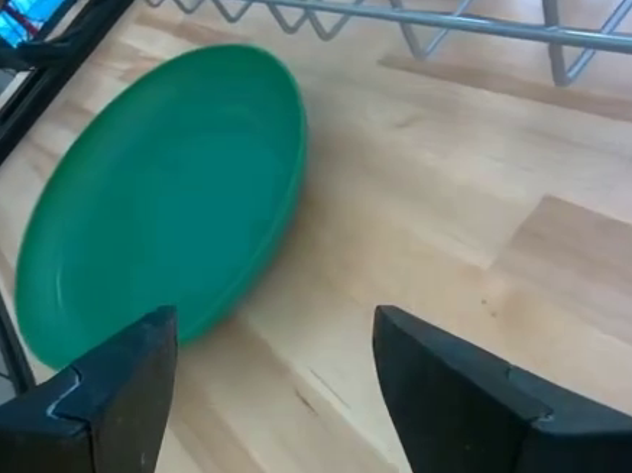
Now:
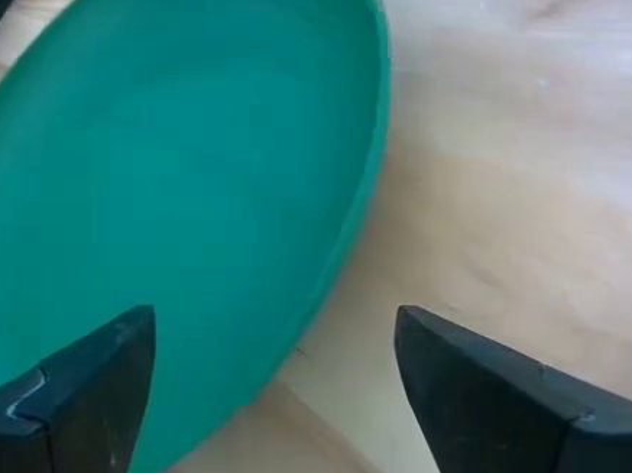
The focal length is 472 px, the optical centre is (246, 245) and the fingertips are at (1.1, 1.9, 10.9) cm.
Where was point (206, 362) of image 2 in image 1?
[204, 305]
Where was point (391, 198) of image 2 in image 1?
[306, 216]
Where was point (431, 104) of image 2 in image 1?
[334, 166]
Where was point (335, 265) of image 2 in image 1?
[264, 248]
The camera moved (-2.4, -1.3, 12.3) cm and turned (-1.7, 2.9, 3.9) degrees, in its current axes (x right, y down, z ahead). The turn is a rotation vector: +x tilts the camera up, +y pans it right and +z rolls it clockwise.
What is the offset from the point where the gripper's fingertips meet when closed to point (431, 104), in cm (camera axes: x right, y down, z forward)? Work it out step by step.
Same point in image 1: (334, 166)
Lens distortion: small
With the camera's turn undone = (334, 166) rotated by (1.7, -2.9, -3.9) degrees = (304, 147)
Parallax in x = 304 - 431 = -127 px
Pixels from centre = 304 - 246 = 58 px
Depth = (focal length · move right - pixels from centre · move ahead) / parallax = (472 · (-2.4) - 58 · 12.3) / (-127) = (-1132.8 - 713.4) / (-127) = -1846.2 / (-127) = 14.5 cm
Right of the camera = (x - centre x) · depth / focal length = (431 - 246) · 14.5 / 472 = 5.7 cm
Down from the camera = (y - centre y) · depth / focal length = (104 - 245) · 14.5 / 472 = -4.3 cm
From the fingertips = (right, down, depth) - fingertips = (5.7, -4.3, 14.5) - (1.1, 1.9, 10.9) = (4.6, -6.2, 3.6) cm
Would the fingertips close on that exact spot? no
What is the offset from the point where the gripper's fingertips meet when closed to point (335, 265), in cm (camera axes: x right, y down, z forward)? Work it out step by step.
Same point in image 1: (264, 248)
Lens distortion: small
With the camera's turn undone = (264, 248) rotated by (1.7, -2.9, -3.9) degrees = (240, 234)
Parallax in x = 240 - 335 = -95 px
Pixels from centre = 240 - 246 = -6 px
Depth = (focal length · move right - pixels from centre · move ahead) / parallax = (472 · (-2.4) - (-6) · 12.3) / (-95) = (-1132.8 - (-73.8)) / (-95) = -1059 / (-95) = 11.1 cm
Right of the camera = (x - centre x) · depth / focal length = (335 - 246) · 11.1 / 472 = 2.1 cm
Down from the camera = (y - centre y) · depth / focal length = (265 - 245) · 11.1 / 472 = 0.5 cm
From the fingertips = (right, down, depth) - fingertips = (2.1, 0.5, 11.1) - (1.1, 1.9, 10.9) = (1.0, -1.4, 0.2) cm
Would the fingertips close on that exact spot? maybe
